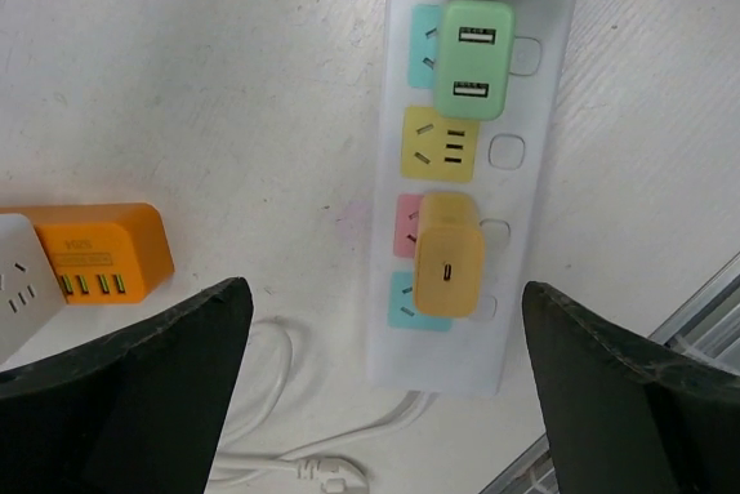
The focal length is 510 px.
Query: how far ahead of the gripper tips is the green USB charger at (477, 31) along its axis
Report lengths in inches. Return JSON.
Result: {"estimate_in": 3}
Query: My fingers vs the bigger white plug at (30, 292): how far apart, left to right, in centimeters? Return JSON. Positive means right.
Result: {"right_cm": -19}
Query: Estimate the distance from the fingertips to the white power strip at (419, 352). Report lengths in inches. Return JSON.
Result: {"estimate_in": 6}
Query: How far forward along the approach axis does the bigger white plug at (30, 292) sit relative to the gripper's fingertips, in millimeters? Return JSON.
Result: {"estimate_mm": 59}
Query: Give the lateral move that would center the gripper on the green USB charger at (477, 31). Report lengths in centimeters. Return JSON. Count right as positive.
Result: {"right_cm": 3}
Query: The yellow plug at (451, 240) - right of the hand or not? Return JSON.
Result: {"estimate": true}
